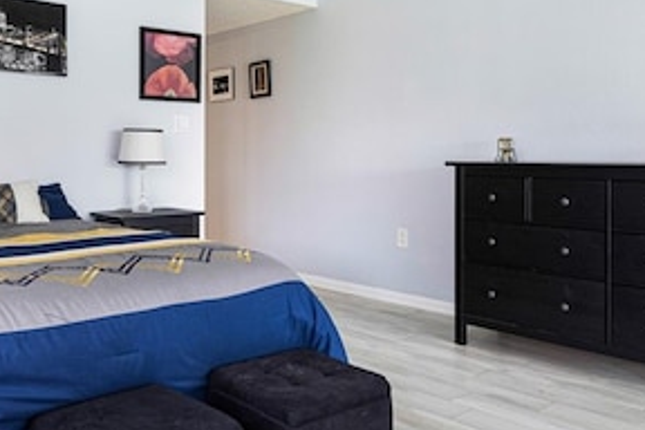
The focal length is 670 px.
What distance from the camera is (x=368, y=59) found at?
4836 millimetres

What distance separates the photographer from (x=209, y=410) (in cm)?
167

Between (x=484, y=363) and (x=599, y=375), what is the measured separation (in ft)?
1.66

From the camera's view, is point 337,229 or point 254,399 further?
point 337,229

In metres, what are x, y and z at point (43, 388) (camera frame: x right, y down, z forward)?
(-0.70, 0.43, 1.63)

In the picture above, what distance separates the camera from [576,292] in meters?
3.30

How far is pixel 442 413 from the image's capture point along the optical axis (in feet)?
9.12

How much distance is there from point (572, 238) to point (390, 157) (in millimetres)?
1667

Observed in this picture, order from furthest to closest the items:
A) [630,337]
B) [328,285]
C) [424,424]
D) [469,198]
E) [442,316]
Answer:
[328,285]
[442,316]
[469,198]
[630,337]
[424,424]

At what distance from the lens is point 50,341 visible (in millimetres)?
1640

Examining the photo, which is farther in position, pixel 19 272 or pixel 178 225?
pixel 178 225

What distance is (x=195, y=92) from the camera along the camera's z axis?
4478mm

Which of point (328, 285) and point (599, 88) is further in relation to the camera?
point (328, 285)

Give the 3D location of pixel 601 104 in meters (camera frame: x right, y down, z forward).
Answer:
(1.46, -0.60, 3.73)

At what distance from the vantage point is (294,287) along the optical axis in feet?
7.49

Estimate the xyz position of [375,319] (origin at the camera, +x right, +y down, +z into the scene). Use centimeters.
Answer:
(31, 65, 433)

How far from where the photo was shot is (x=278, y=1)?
4.92 metres

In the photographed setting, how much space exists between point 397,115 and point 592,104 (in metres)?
1.30

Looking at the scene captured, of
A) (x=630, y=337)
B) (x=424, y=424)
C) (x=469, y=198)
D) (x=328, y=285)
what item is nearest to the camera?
(x=424, y=424)

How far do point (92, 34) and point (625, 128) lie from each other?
3.05 m

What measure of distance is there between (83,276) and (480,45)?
3091mm

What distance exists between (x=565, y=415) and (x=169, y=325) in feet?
5.69

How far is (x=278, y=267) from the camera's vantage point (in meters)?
2.34
